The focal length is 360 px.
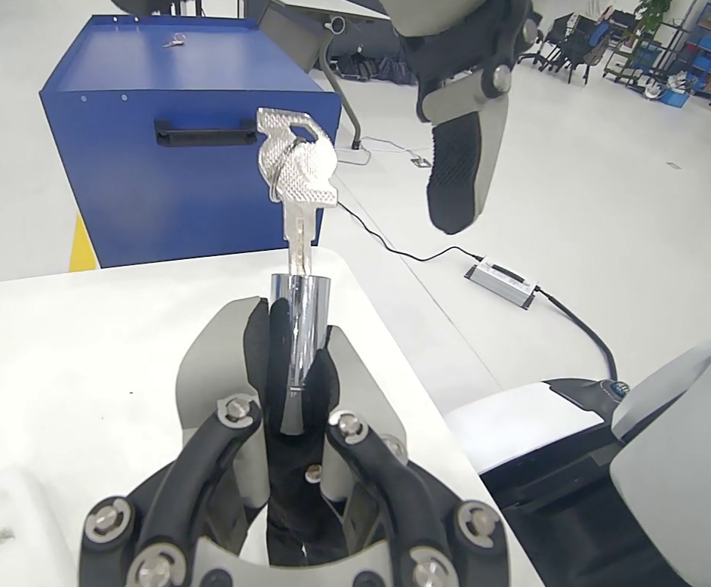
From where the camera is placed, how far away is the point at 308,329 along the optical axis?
0.372ft

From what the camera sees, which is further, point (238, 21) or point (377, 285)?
point (377, 285)

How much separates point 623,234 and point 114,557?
2915 mm

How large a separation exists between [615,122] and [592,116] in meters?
0.294

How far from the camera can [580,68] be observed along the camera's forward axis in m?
5.810

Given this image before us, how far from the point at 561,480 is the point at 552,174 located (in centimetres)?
265.6

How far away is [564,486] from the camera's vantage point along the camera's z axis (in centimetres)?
69.6

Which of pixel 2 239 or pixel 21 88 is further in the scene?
pixel 21 88

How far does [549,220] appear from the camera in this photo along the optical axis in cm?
235.0

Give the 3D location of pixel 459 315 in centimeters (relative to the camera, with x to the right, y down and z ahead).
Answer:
(42.0, 9.2, 155.6)

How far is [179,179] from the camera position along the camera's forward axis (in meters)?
0.534

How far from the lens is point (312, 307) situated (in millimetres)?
117

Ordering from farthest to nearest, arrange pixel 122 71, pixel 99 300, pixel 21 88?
1. pixel 21 88
2. pixel 122 71
3. pixel 99 300

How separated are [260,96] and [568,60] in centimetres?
643.6

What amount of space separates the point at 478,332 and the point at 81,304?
4.501ft

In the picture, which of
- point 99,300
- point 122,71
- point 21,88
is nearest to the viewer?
point 99,300

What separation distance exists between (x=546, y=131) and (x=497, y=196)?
162.7 cm

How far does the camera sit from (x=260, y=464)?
0.281 ft

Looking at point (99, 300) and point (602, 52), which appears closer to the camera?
point (99, 300)

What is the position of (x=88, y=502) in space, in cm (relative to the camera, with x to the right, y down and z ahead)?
(-24.3, 19.1, 27.4)

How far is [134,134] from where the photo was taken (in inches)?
18.73

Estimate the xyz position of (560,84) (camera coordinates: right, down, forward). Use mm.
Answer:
(2584, -2642, 5128)

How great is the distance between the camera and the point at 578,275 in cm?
197.6
